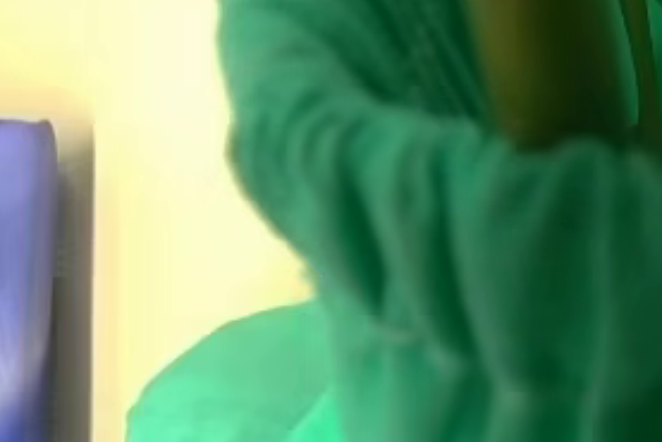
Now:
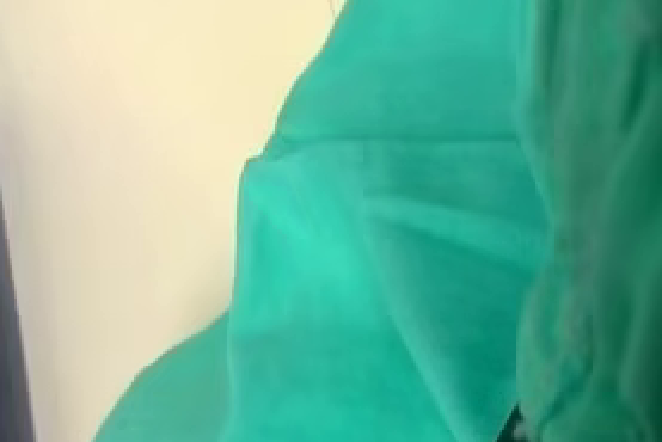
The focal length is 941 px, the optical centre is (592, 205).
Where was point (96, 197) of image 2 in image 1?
[190, 249]
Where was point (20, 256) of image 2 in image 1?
[103, 297]
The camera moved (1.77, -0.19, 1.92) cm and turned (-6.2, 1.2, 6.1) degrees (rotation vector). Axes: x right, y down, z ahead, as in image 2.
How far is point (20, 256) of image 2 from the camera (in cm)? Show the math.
Same point in image 1: (103, 297)
Lens distortion: too large to triangulate
Depth by eye ≈ 36.6 cm
